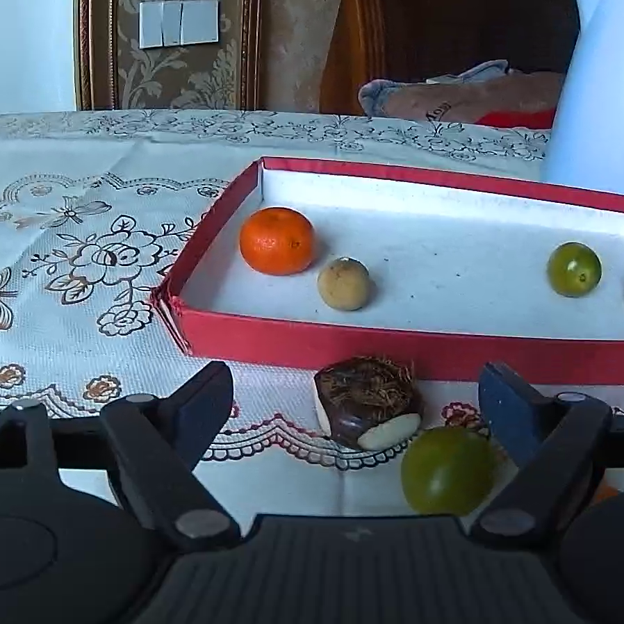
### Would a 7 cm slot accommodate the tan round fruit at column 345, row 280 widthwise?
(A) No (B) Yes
(B) Yes

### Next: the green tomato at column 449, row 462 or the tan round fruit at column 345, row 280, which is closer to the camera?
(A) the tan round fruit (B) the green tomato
(B) the green tomato

